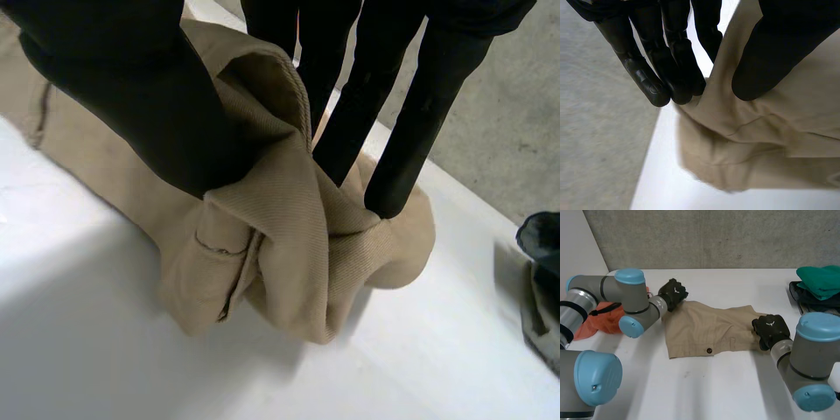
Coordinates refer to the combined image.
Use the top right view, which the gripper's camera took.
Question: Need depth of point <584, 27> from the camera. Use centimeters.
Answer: Approximately 43.3 cm

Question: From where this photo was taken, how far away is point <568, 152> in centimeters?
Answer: Approximately 38.7 cm

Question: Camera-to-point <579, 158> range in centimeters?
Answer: Approximately 39.6 cm

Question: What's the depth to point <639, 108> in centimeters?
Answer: Approximately 48.3 cm

